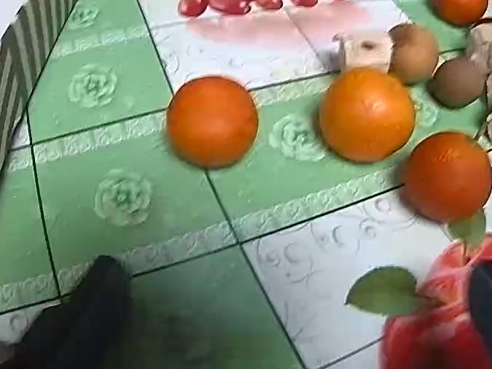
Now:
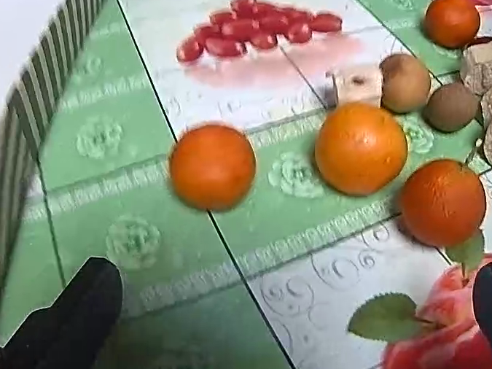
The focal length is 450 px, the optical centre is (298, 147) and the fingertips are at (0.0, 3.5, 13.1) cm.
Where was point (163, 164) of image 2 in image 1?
[159, 118]
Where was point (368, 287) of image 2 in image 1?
[368, 258]
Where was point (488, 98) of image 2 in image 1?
out of view
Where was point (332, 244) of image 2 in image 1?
[332, 212]
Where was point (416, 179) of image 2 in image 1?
[422, 150]
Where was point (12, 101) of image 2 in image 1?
[8, 41]
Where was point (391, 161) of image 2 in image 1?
[401, 129]
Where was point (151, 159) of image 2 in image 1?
[147, 112]
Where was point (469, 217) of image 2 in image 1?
[477, 193]
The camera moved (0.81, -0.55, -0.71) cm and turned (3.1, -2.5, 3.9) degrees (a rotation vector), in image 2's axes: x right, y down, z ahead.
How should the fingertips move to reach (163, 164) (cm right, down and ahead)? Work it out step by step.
In image 1: (159, 118)
Lens distortion: small
Without the rotation = (159, 118) rotated by (-3.1, 2.5, -3.9) degrees = (180, 151)
Shift in x = 180 − 163 = 17 px
Pixels from centre = 180 − 298 = -118 px
Depth = (focal length × move right − pixels from centre × move ahead) / shift = (450 × 0.81 − (-118) × (-0.71)) / 17 = (364.5 − 83.78) / 17 = 280.72 / 17 = 16.5 cm
Right of the camera ≈ -5.1 cm
Down from the camera ≈ 0.6 cm
Offset = (right, down, depth) − fingertips = (-5.1, 0.6, 16.5) − (0.0, 3.5, 13.1) = (-5.1, -2.9, 3.4) cm
If I closed now, would that point be between the fingertips? no
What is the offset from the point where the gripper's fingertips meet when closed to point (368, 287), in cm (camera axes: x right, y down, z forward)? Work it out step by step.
In image 1: (368, 258)
Lens distortion: small
Without the rotation = (368, 258) rotated by (-3.1, 2.5, -3.9) degrees = (398, 279)
Shift in x = 398 − 368 = 30 px
Pixels from centre = 398 − 298 = 100 px
Depth = (focal length × move right − pixels from centre × move ahead) / shift = (450 × 0.81 − 100 × (-0.71)) / 30 = (364.5 − (-71)) / 30 = 435.5 / 30 = 14.5 cm
Right of the camera ≈ 2.3 cm
Down from the camera ≈ 4.7 cm
Offset = (right, down, depth) − fingertips = (2.3, 4.7, 14.5) − (0.0, 3.5, 13.1) = (2.3, 1.2, 1.4) cm
If I closed now, would that point be between the fingertips? maybe
